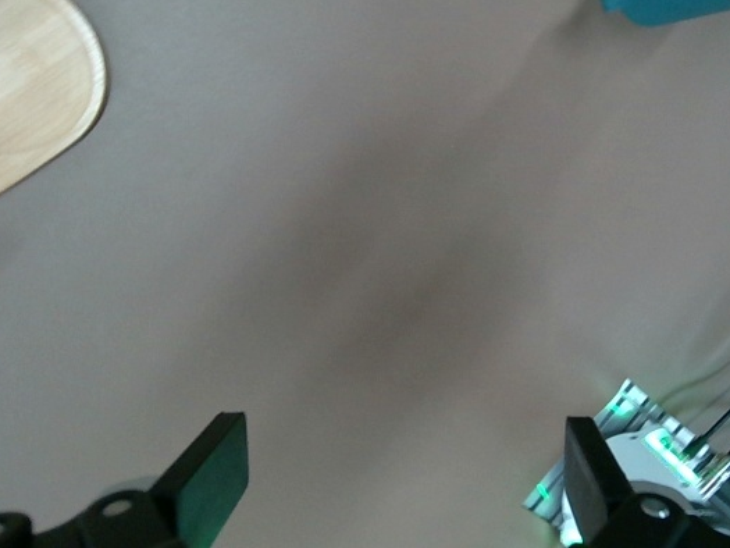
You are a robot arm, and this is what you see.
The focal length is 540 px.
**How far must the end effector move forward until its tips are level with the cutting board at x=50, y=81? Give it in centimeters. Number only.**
22.1

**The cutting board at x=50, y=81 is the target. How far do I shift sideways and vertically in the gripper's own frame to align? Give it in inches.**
10.4 to the left, 5.5 up

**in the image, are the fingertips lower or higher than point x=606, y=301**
lower

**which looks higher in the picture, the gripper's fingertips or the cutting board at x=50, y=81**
the cutting board at x=50, y=81

